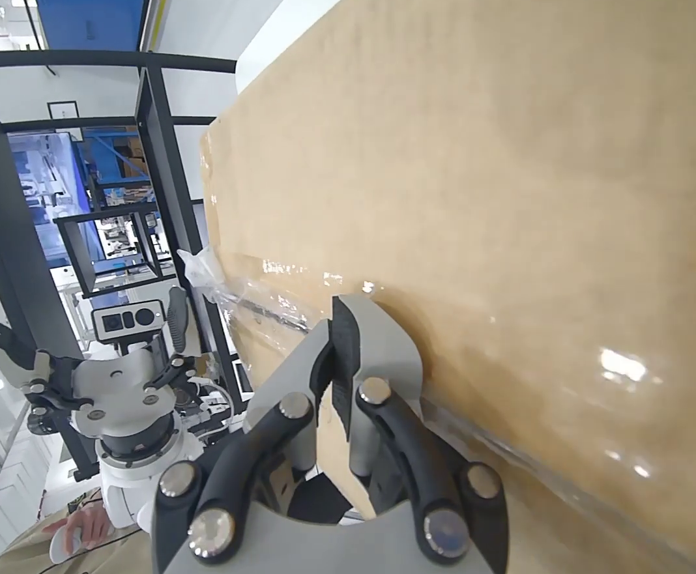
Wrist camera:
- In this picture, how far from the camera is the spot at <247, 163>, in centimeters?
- The camera is 19.3cm from the spot at <247, 163>.
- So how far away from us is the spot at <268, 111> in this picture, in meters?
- Around 0.162m.
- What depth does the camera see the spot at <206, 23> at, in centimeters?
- Looks like 207.2cm.
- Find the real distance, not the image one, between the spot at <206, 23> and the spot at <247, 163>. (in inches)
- Around 104.3in, point to point.
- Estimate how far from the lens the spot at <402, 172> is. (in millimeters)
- 106mm or so.
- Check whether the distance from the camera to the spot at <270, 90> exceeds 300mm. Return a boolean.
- false
